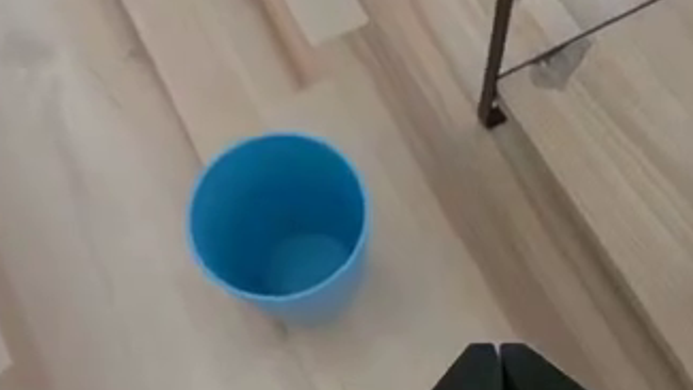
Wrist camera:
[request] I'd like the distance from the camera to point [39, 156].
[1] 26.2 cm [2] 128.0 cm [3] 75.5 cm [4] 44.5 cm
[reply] [4] 44.5 cm
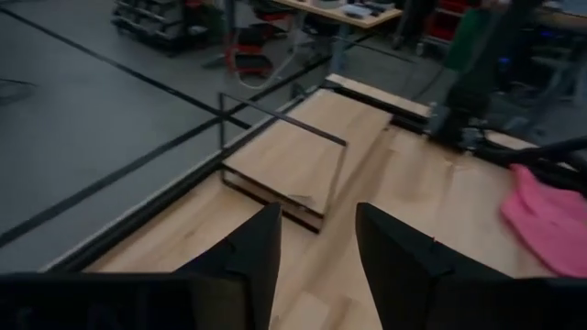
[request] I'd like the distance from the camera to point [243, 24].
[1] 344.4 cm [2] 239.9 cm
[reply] [1] 344.4 cm
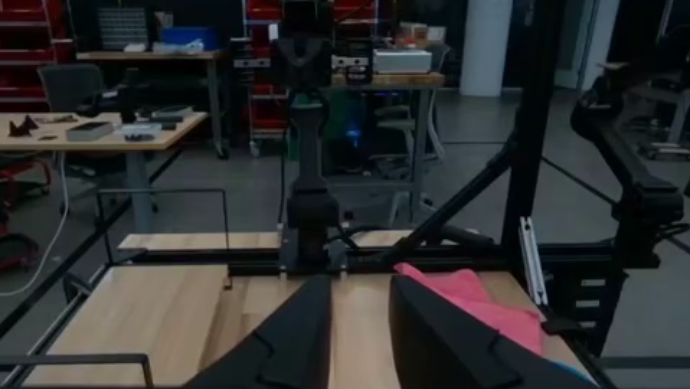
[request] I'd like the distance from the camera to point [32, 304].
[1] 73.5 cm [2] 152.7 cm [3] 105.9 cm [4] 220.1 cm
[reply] [4] 220.1 cm
